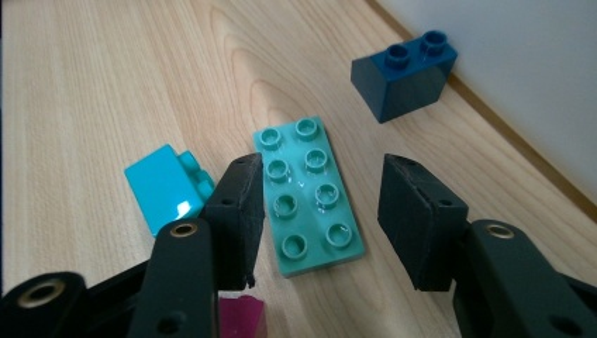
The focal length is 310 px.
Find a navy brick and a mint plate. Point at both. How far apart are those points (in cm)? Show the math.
Navy brick: at (404, 75), depth ≈ 12.2 cm
Mint plate: at (310, 193), depth ≈ 12.1 cm
Gap across the image ≈ 6.0 cm
Depth gap = 12.2 − 12.1 = 0.1 cm
Straight-line distance = √(gap across the image² + depth gap²) = √(6.0² + 0.1²) = 6.0 cm
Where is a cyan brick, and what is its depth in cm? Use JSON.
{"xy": [165, 186], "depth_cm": 10.6}
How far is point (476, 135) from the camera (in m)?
0.136
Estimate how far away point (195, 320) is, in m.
0.048
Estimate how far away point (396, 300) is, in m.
0.110
